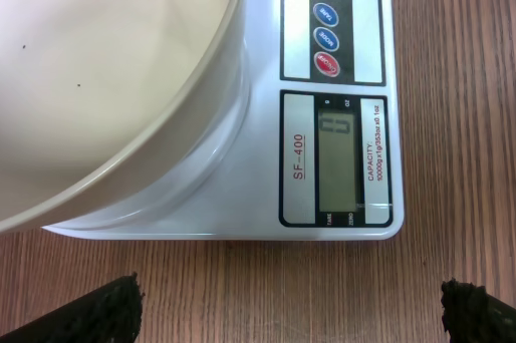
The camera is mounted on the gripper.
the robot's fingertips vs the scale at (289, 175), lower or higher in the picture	lower
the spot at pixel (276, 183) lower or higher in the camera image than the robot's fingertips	higher
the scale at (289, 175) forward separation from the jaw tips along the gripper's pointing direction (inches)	2.8
